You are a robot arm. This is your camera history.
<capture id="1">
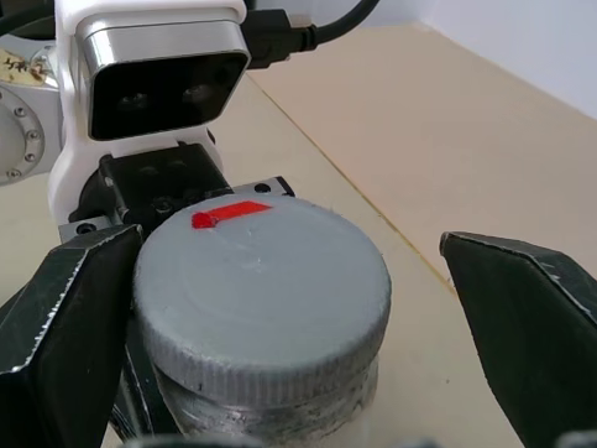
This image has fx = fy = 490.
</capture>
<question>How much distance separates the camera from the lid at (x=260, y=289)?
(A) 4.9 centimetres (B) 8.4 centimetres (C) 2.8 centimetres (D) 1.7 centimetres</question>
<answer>(B)</answer>
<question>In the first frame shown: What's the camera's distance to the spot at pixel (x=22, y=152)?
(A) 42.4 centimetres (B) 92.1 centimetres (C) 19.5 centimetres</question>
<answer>(C)</answer>
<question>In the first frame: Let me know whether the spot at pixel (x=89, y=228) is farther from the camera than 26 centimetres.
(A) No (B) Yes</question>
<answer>(A)</answer>
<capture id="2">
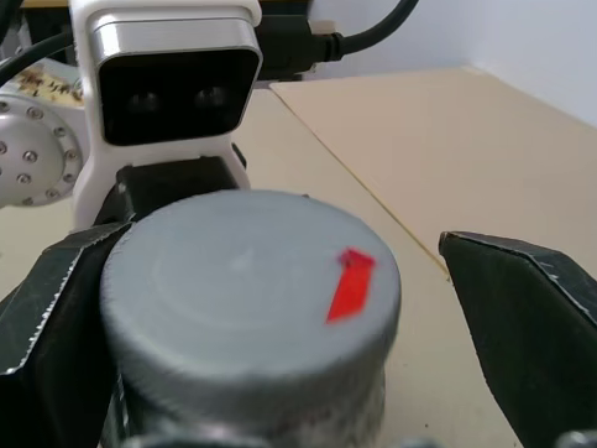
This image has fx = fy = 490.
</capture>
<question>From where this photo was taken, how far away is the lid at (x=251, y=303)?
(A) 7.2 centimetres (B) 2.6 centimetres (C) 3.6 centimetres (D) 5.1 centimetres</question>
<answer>(A)</answer>
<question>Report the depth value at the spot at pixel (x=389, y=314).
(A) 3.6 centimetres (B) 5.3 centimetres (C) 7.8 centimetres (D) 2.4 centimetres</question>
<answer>(C)</answer>
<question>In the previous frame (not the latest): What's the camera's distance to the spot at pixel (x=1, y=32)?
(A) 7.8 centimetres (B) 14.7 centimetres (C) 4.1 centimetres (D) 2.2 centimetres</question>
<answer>(B)</answer>
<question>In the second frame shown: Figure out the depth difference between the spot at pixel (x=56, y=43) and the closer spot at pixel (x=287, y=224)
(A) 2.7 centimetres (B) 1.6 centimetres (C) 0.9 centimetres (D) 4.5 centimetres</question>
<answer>(D)</answer>
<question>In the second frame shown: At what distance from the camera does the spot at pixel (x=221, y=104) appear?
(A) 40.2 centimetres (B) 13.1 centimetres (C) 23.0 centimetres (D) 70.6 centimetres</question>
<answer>(B)</answer>
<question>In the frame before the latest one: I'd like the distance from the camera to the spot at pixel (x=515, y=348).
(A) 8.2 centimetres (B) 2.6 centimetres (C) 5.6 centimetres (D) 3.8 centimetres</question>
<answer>(A)</answer>
